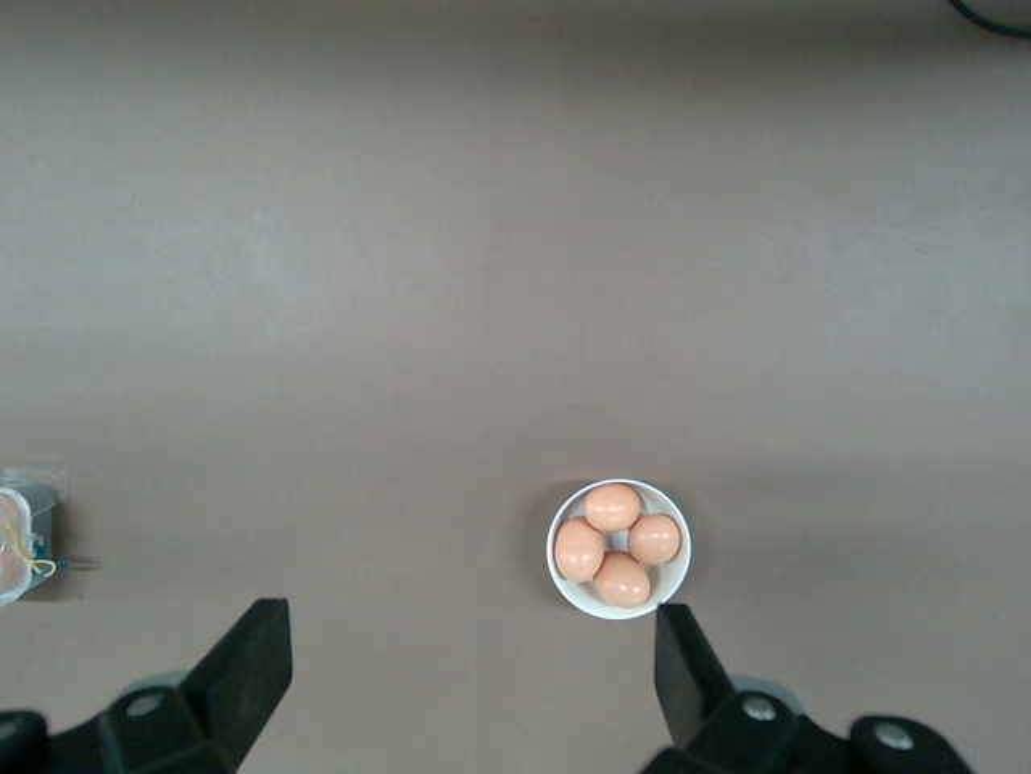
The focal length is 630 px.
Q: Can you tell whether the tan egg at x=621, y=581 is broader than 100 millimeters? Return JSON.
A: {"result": false}
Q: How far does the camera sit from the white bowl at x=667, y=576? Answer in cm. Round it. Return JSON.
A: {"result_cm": 52}
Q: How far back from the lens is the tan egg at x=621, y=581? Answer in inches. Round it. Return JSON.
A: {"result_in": 20}
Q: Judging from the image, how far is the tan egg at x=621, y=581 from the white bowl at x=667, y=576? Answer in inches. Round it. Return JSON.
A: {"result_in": 2}
